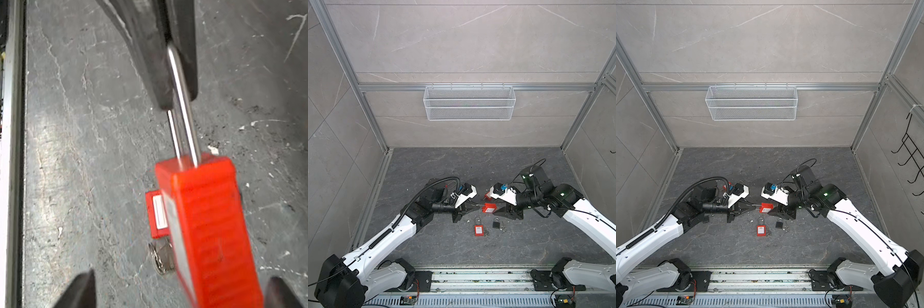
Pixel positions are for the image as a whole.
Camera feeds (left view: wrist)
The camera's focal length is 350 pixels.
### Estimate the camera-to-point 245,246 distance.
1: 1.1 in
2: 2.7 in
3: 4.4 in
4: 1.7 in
3

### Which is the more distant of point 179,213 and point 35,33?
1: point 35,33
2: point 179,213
1

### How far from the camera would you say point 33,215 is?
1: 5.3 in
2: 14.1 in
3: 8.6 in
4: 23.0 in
2

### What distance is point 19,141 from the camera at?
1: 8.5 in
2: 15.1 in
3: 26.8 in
2

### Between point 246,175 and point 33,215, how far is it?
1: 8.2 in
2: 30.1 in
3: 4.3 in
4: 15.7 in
1

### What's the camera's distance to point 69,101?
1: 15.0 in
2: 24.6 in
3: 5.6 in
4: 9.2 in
1

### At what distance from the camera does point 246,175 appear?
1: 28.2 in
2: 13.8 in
2

